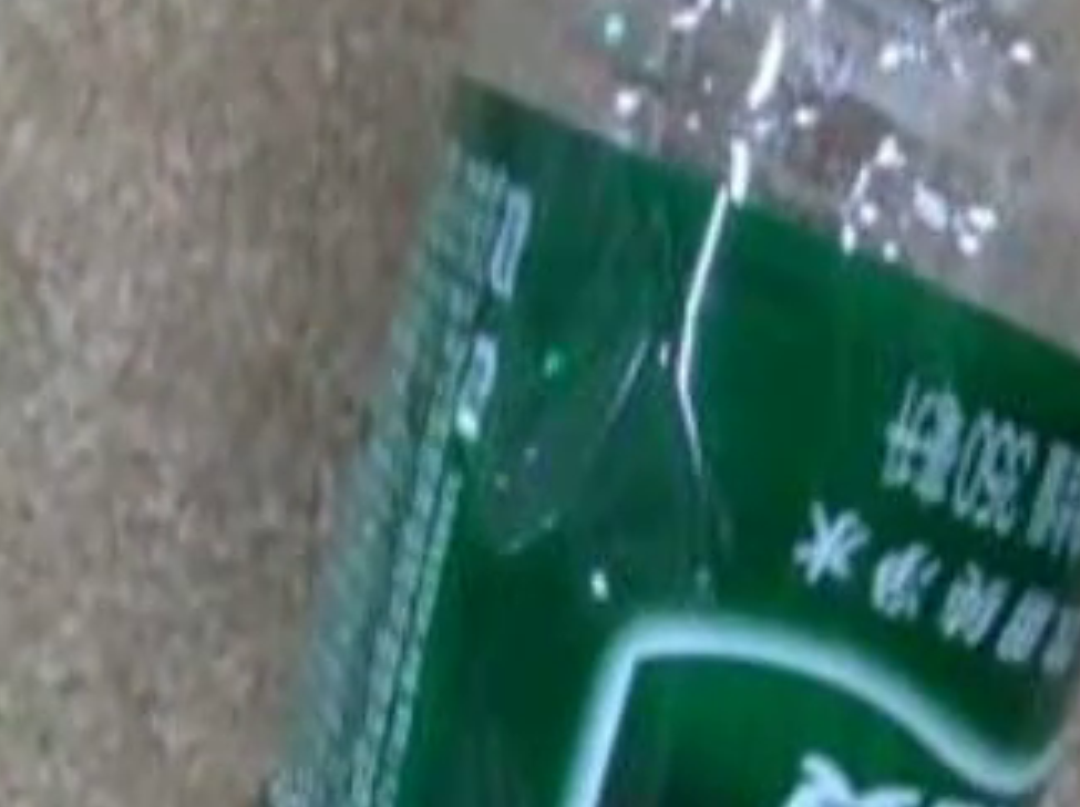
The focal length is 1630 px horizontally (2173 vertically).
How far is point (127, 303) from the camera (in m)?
0.170
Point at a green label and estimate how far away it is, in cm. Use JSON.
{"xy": [729, 546], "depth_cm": 11.3}
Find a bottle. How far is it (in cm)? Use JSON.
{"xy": [809, 297], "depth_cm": 11.2}
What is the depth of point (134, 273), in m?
0.170
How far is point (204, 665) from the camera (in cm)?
17.4
